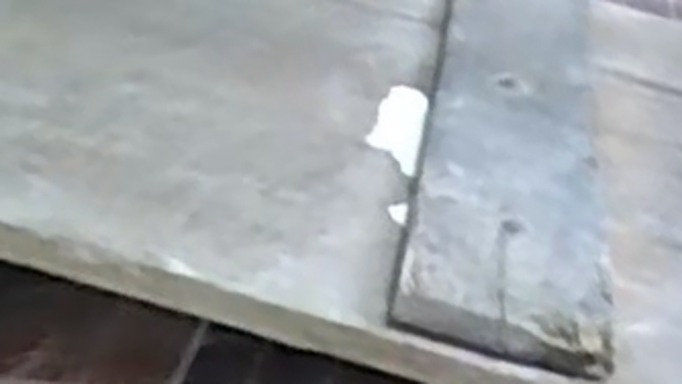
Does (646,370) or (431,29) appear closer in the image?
(646,370)

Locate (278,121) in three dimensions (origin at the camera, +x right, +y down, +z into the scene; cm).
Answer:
(-3.4, -3.8, 74.3)

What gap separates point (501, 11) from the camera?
939 millimetres

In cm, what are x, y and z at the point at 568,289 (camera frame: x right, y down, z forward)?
(10.0, 4.3, 62.2)

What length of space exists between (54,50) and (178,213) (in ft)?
0.532

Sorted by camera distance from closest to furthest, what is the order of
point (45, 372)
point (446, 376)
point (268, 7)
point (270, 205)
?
1. point (446, 376)
2. point (270, 205)
3. point (45, 372)
4. point (268, 7)

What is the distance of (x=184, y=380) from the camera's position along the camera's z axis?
2.426ft

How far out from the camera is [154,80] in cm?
74.9

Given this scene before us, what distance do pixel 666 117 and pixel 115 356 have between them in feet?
1.228

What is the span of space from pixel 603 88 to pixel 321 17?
7.21 inches

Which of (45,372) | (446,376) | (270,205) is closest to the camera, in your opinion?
(446,376)

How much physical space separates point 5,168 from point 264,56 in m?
0.236

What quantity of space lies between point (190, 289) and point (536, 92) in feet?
1.010

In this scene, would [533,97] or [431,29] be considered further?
[431,29]

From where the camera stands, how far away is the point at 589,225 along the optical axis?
0.688 meters

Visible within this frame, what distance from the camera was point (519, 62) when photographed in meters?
0.848

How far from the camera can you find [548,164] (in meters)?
0.737

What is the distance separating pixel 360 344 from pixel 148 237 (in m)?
0.105

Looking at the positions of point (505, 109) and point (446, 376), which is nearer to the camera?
point (446, 376)

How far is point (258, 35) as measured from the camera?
2.768 ft

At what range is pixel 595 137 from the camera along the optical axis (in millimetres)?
796

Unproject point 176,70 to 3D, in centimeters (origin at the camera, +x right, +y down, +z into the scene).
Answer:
(-9.3, -6.9, 77.4)

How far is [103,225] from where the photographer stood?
23.76 inches
